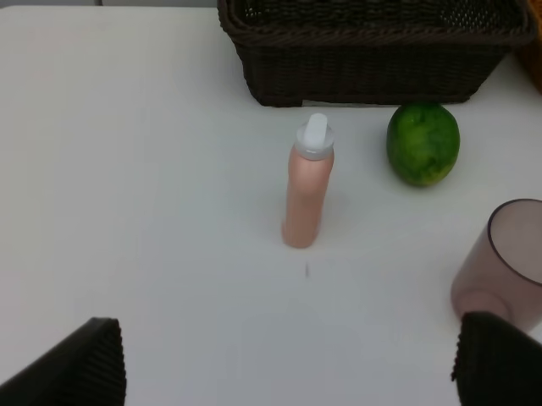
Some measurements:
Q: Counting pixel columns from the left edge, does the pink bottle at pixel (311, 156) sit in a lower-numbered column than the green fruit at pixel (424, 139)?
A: yes
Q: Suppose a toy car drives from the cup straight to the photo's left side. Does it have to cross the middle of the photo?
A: yes
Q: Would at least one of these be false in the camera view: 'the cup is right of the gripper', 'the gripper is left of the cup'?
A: no
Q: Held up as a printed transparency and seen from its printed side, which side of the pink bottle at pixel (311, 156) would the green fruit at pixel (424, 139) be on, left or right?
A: right
